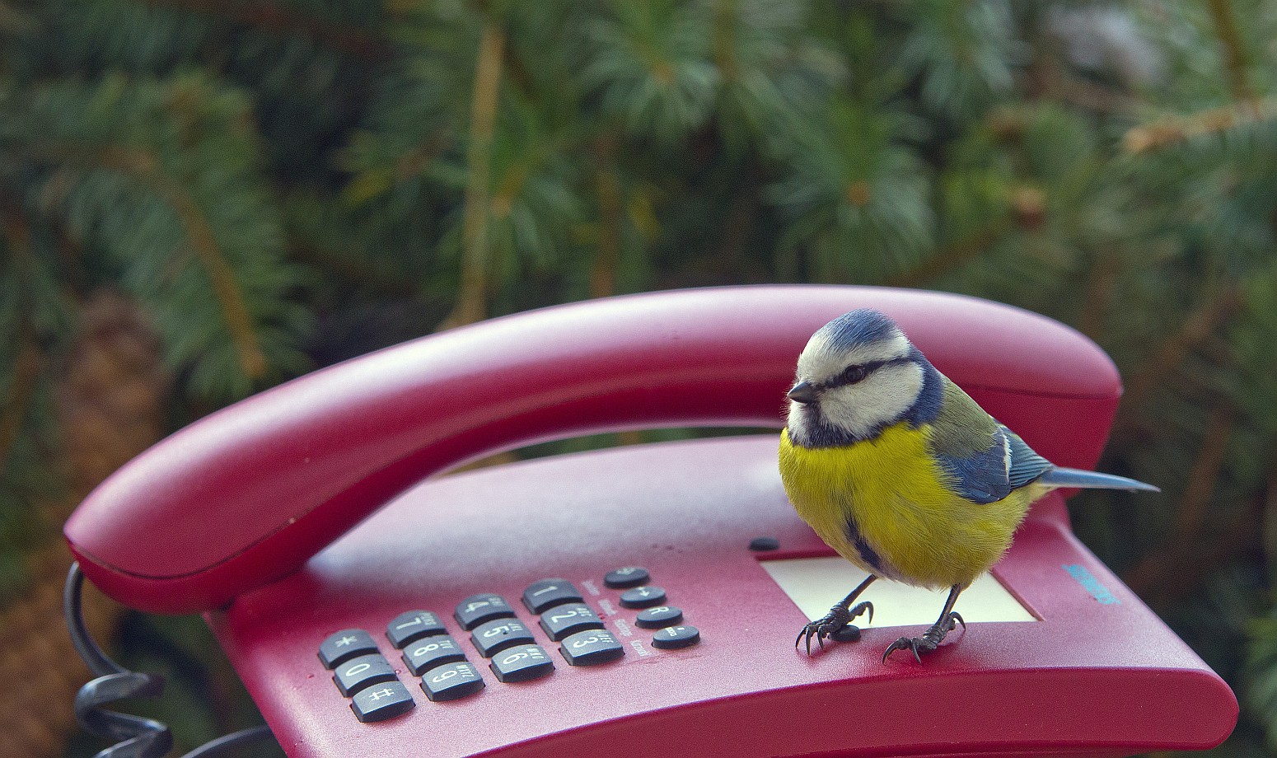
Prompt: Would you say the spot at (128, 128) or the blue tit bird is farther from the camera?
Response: The spot at (128, 128)

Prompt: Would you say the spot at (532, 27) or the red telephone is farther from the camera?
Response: The spot at (532, 27)

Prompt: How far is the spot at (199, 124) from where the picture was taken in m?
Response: 0.434 m

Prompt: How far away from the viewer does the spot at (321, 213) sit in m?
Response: 0.461 m

